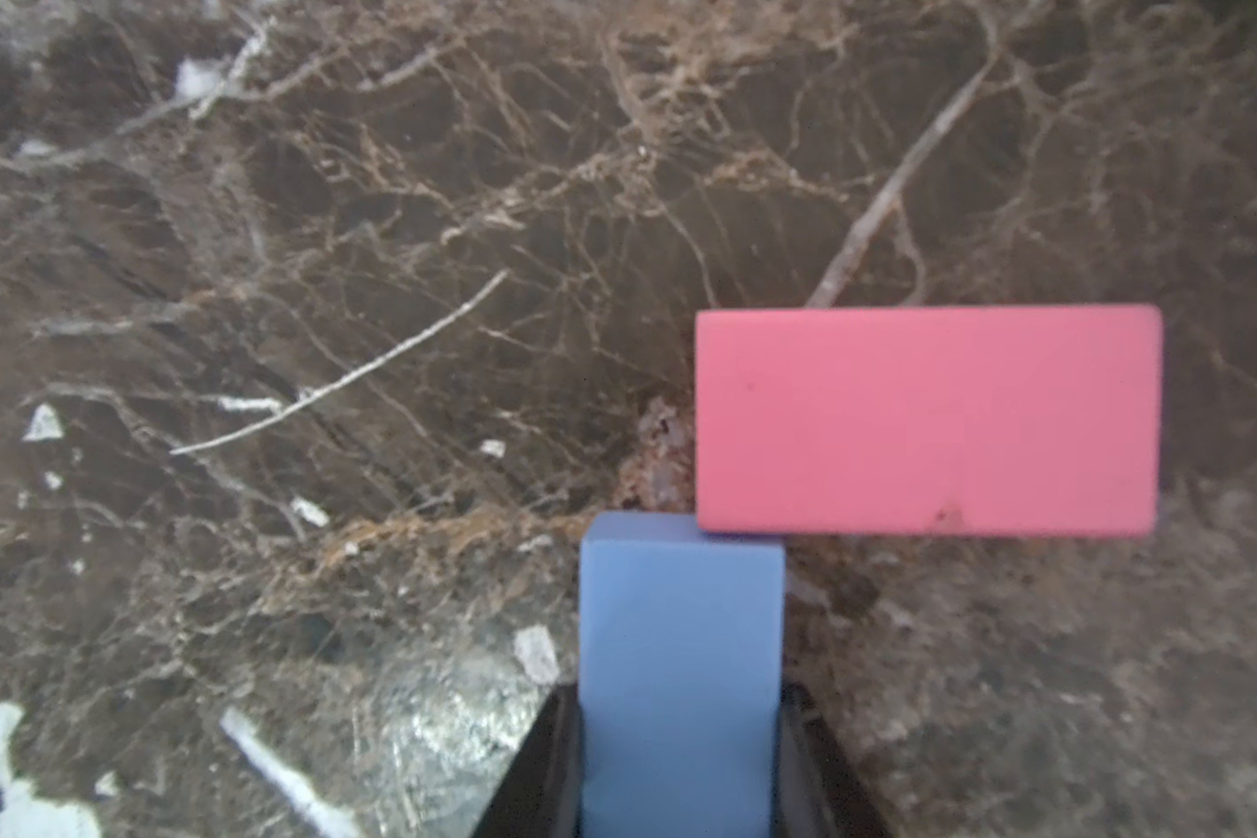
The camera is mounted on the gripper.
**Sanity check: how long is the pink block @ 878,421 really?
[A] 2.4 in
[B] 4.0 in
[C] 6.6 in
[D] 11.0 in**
[A]

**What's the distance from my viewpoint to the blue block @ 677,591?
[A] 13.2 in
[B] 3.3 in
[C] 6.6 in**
[B]

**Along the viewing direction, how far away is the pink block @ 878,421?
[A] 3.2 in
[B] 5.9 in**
[A]

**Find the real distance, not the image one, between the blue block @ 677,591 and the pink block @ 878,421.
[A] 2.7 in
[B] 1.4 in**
[B]

